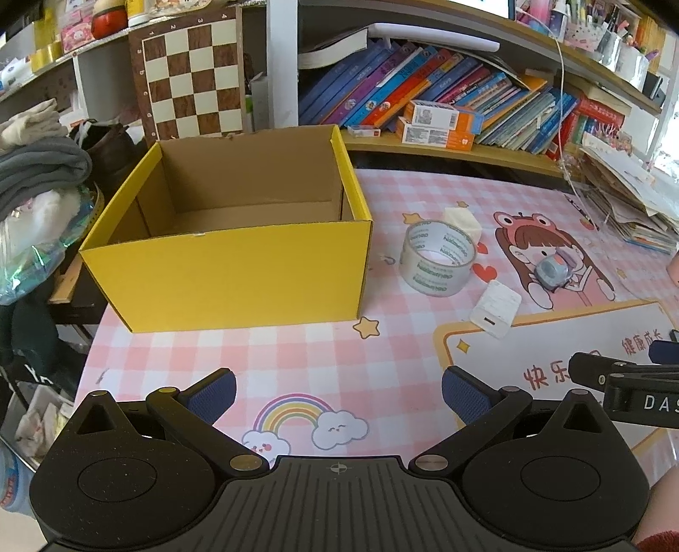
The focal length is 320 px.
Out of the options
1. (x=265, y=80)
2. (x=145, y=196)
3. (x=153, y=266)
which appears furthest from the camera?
(x=265, y=80)

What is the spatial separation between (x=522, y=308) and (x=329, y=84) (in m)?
0.48

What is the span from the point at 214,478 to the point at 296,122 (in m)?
0.51

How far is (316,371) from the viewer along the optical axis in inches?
10.60

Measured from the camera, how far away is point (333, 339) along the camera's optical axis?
11.51 inches

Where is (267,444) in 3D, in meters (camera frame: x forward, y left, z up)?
(0.223, 0.056, -0.117)

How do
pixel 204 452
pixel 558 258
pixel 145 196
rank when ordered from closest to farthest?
pixel 204 452, pixel 145 196, pixel 558 258

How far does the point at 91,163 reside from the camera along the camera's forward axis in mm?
305

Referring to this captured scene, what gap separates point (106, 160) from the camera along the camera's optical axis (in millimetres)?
338

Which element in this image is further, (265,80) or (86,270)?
(265,80)

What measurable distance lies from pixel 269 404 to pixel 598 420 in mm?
233

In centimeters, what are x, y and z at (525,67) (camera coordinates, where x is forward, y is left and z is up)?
(53.4, -46.1, 56.4)

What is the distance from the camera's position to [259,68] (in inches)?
21.42

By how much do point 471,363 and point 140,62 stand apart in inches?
20.55

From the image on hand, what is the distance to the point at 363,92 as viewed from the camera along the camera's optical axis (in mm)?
495

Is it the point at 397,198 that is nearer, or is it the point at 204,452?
the point at 204,452

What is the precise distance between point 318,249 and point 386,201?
0.26m

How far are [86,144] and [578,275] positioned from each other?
0.77 meters

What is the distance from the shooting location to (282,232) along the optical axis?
217mm

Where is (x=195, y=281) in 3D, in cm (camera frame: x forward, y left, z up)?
(23.9, 11.7, 1.0)

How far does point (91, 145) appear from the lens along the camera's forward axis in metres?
0.33

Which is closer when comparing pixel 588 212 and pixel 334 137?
pixel 334 137

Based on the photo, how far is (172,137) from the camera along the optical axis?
0.35m
